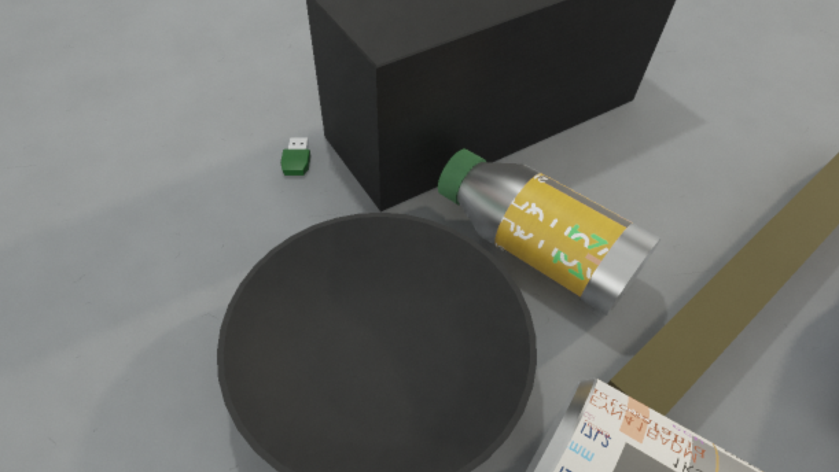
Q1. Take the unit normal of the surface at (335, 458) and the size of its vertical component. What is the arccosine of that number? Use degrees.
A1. About 40 degrees

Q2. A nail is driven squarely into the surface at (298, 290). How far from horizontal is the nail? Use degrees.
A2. About 50 degrees

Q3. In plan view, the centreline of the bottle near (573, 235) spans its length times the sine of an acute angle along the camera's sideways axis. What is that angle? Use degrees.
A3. About 53 degrees

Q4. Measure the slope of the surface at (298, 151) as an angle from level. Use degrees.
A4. About 6 degrees

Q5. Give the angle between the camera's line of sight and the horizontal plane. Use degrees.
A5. About 52 degrees

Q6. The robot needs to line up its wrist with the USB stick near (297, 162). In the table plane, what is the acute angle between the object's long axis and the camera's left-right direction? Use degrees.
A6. About 90 degrees

